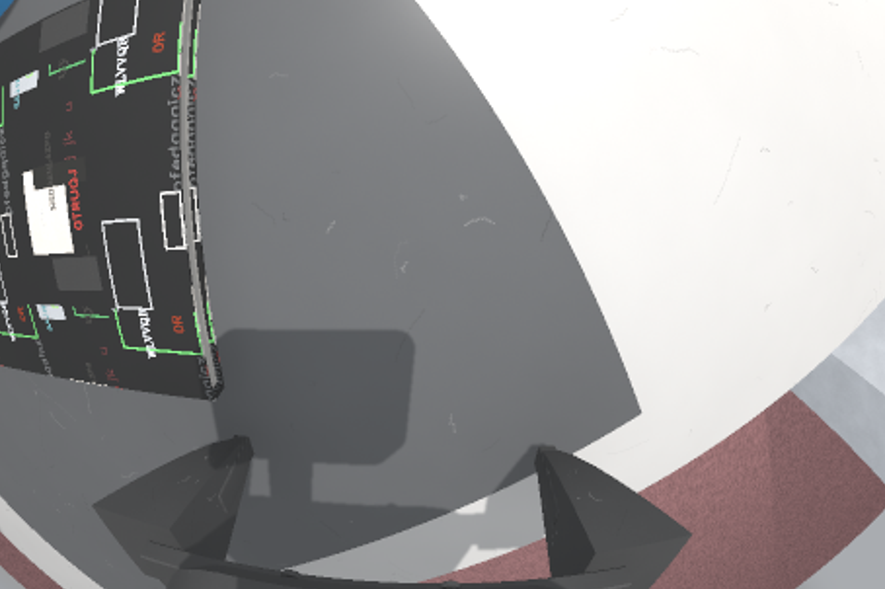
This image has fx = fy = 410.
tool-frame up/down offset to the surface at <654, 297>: 0.06 m up
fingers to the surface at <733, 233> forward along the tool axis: 0.01 m
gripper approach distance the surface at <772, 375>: 0.01 m
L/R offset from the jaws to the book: 0.09 m to the left
